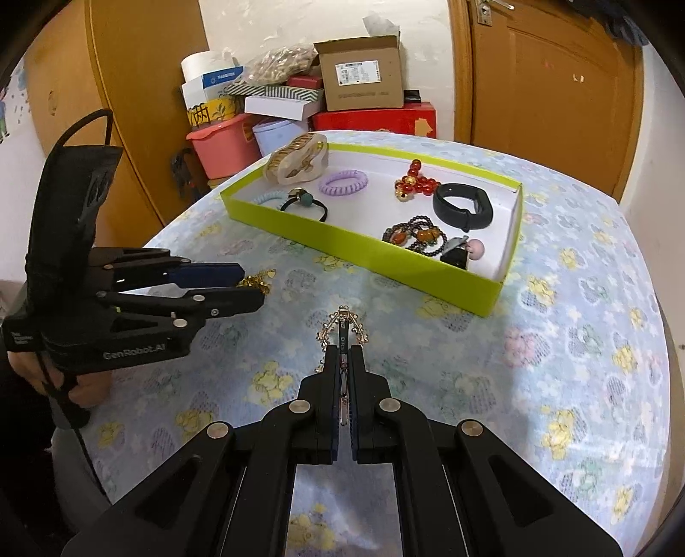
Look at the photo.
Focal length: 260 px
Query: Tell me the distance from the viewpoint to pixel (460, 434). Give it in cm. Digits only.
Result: 6.2
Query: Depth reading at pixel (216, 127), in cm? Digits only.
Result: 67.8
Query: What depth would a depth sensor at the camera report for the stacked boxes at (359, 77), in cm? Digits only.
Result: 61.5
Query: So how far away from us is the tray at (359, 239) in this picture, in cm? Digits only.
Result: 17.1
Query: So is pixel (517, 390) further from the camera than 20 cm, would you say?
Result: no
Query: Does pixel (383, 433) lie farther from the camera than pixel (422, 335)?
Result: no
